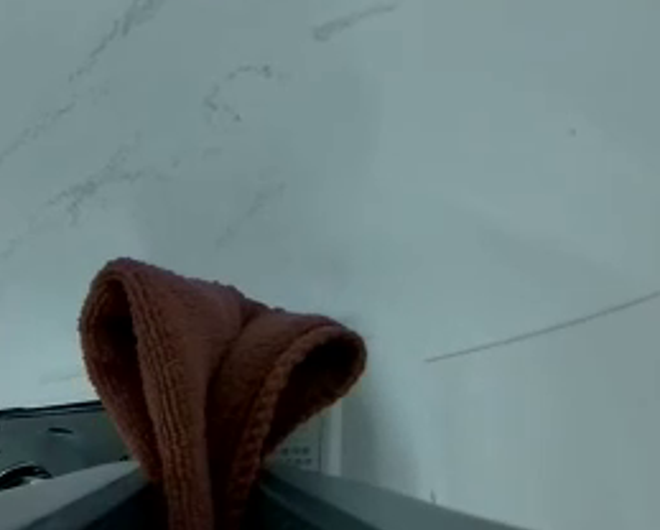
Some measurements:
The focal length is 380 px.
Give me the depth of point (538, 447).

The depth is 0.166 m.

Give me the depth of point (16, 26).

The depth is 0.090 m.

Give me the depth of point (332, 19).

The depth is 0.104 m.

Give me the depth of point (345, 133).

The depth is 0.129 m.

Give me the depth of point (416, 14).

The depth is 0.104 m.

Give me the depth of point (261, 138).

The depth is 0.128 m.

